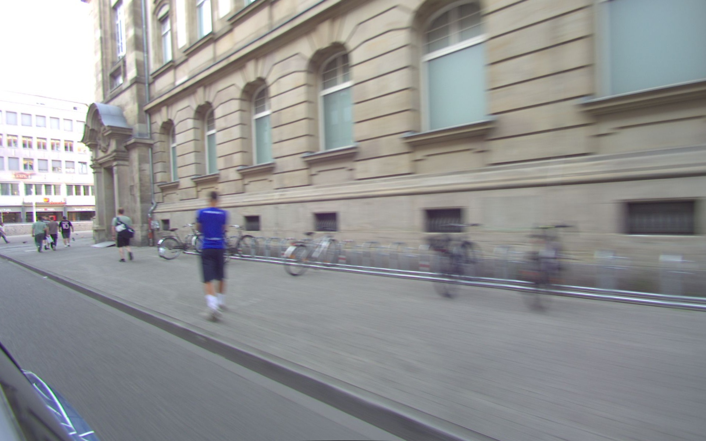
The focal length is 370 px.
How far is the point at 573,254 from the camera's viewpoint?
581cm

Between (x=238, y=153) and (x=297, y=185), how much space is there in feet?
10.7

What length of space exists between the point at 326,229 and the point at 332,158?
6.72 feet

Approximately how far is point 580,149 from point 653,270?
2070 mm

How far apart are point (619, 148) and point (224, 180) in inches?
451

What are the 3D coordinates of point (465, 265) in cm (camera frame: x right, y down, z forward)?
(197, 75, 613)

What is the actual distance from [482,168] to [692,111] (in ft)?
9.75

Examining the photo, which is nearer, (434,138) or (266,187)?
(434,138)

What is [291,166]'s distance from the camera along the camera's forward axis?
10753 mm

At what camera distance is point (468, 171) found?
7183 mm

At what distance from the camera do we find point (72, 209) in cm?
5833

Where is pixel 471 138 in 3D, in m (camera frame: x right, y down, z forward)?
(2.43, -1.53, 7.20)

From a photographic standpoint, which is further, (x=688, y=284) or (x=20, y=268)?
(x=20, y=268)

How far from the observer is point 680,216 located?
5.26 m

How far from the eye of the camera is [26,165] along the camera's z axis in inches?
2289

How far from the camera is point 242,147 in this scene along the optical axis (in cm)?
1258

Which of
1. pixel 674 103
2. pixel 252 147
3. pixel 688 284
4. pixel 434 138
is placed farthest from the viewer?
pixel 252 147

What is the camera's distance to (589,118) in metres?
5.88

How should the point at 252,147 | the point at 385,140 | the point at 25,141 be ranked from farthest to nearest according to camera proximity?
the point at 25,141 → the point at 252,147 → the point at 385,140

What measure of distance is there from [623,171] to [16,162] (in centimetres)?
7128

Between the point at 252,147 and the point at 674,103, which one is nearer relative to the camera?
the point at 674,103

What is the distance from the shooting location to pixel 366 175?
8.95 metres

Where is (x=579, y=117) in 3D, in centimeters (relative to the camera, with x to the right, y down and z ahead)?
(378, -161, 597)
